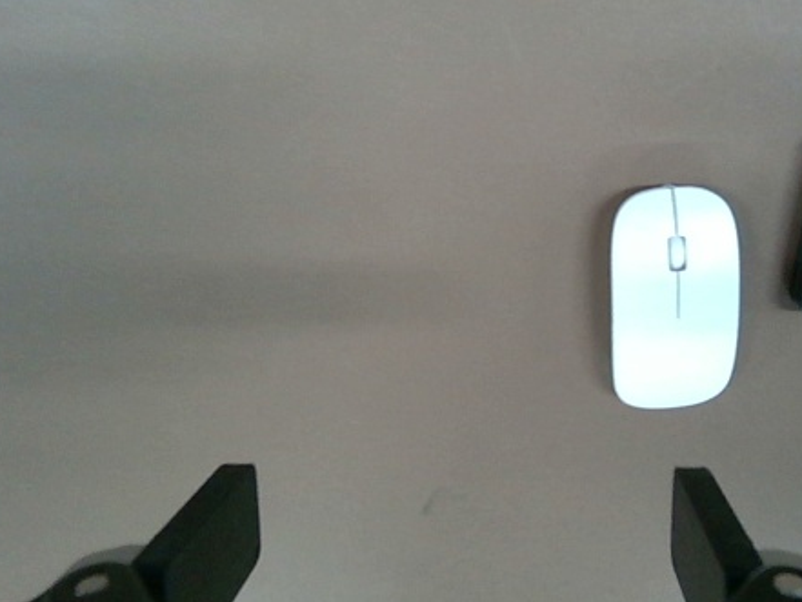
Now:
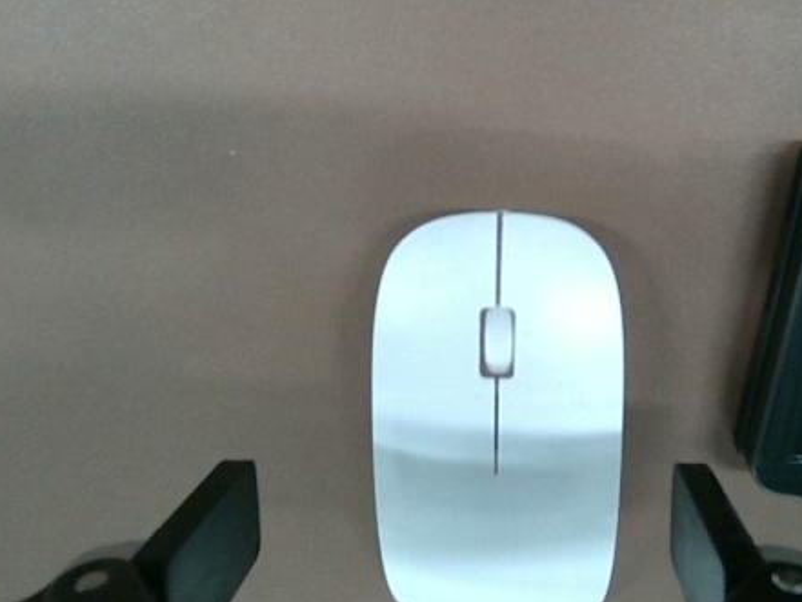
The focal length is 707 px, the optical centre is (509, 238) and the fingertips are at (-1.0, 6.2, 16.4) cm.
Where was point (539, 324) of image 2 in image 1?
[697, 244]
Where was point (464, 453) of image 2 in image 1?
[662, 309]
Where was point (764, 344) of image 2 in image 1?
out of view
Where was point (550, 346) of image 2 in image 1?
[703, 254]
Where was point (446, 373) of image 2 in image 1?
[651, 271]
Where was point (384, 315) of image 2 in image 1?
[617, 243]
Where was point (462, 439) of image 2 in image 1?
[661, 302]
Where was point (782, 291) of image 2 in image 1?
out of view
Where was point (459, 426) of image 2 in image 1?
[658, 296]
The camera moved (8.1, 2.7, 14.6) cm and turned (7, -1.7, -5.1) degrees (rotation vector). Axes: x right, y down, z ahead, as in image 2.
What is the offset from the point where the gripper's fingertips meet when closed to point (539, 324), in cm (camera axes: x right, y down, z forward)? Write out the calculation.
Same point in image 1: (697, 244)
Lens distortion: small
Corrected for the turn = (697, 244) rotated by (-7, 1.7, 5.1) degrees = (716, 349)
Parallax in x = 716 - 539 = 177 px
Pixels from centre = 716 - 509 = 207 px
Depth = (focal length * move right - pixels from centre * move ahead) / parallax = (707 * 8.1 - 207 * 14.6) / 177 = (5726.7 - 3022.2) / 177 = 2704.5 / 177 = 15.3 cm
Right of the camera = (x - centre x) * depth / focal length = (539 - 509) * 15.3 / 707 = 0.6 cm
Down from the camera = (y - centre y) * depth / focal length = (324 - 238) * 15.3 / 707 = 1.9 cm
From the fingertips = (right, down, depth) - fingertips = (0.6, 1.9, 15.3) - (-1.0, 6.2, 16.4) = (1.6, -4.3, -1.1) cm
If I closed now, would that point be between the fingertips? no
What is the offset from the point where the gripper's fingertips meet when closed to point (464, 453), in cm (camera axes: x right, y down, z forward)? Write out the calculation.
Same point in image 1: (662, 309)
Lens distortion: small
Corrected for the turn = (662, 309) rotated by (-7, 1.7, 5.1) degrees = (677, 413)
Parallax in x = 677 - 464 = 213 px
Pixels from centre = 677 - 509 = 168 px
Depth = (focal length * move right - pixels from centre * move ahead) / parallax = (707 * 8.1 - 168 * 14.6) / 213 = (5726.7 - 2452.8) / 213 = 3273.9 / 213 = 15.4 cm
Right of the camera = (x - centre x) * depth / focal length = (464 - 509) * 15.4 / 707 = -1.0 cm
Down from the camera = (y - centre y) * depth / focal length = (453 - 238) * 15.4 / 707 = 4.7 cm
From the fingertips = (right, down, depth) - fingertips = (-1.0, 4.7, 15.4) - (-1.0, 6.2, 16.4) = (0.0, -1.5, -1.0) cm
If I closed now, would that point be between the fingertips? maybe
